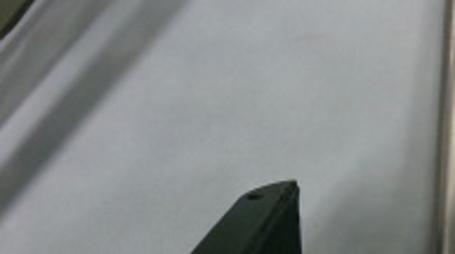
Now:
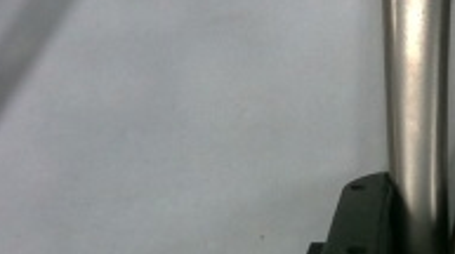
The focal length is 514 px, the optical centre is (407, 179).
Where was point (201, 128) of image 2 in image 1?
[276, 127]
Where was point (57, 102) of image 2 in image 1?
[155, 92]
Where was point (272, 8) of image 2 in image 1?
[348, 33]
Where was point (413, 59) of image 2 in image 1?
out of view
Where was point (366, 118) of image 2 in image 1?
[416, 134]
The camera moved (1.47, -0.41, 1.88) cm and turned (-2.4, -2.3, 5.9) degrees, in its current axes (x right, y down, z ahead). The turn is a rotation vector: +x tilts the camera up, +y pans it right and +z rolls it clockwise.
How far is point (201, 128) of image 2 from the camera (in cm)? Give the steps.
Same point in image 1: (276, 127)
Lens distortion: small
Corrected for the turn = (276, 127) rotated by (2.4, 2.3, -5.9) degrees = (291, 118)
Disparity in x = 291 - 201 = 90 px
Pixels from centre = 291 - 407 = -116 px
Depth = (focal length * move right - pixels from centre * move ahead) / disparity = (514 * 1.47 - (-116) * 1.88) / 90 = (755.58 - (-218.08)) / 90 = 973.66 / 90 = 10.8 cm
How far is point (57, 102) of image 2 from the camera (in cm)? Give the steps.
Same point in image 1: (155, 92)
Lens distortion: small
Corrected for the turn = (155, 92) rotated by (2.4, 2.3, -5.9) degrees = (170, 97)
Disparity in x = 170 - 57 = 113 px
Pixels from centre = 170 - 407 = -237 px
Depth = (focal length * move right - pixels from centre * move ahead) / disparity = (514 * 1.47 - (-237) * 1.88) / 113 = (755.58 - (-445.56)) / 113 = 1201.14 / 113 = 10.6 cm
